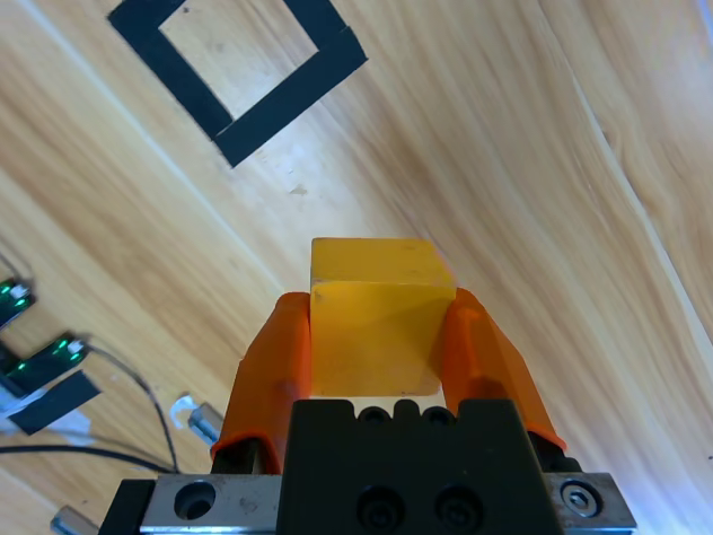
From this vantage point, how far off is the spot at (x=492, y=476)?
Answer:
6.7 cm
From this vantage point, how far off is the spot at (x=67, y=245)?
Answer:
29.6 cm
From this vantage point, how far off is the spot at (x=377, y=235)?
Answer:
28.6 cm
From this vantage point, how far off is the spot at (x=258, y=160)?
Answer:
27.0 cm
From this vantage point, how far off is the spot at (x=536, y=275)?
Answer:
29.2 cm
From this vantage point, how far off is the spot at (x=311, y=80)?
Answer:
25.1 cm
